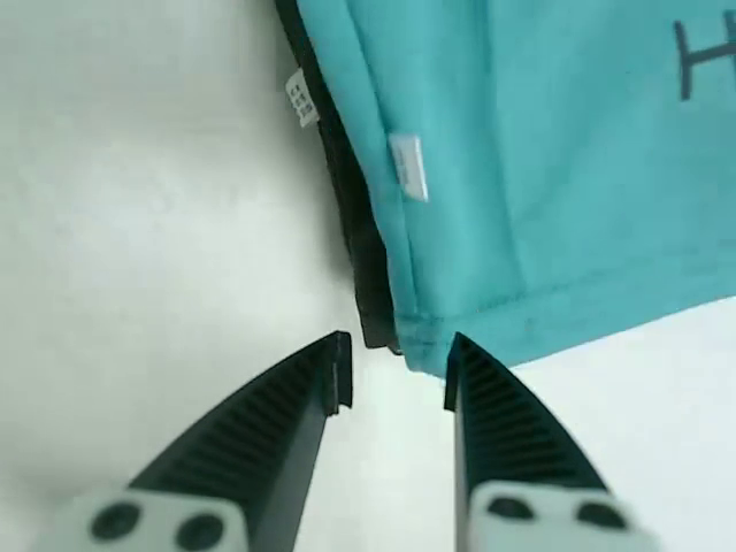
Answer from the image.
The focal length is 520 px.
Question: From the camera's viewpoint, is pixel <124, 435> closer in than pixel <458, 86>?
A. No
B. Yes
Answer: A

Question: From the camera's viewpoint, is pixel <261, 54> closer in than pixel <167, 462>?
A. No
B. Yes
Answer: A

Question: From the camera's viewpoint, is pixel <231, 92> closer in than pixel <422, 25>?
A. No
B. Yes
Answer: A

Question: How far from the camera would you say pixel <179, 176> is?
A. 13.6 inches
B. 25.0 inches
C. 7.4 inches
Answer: C

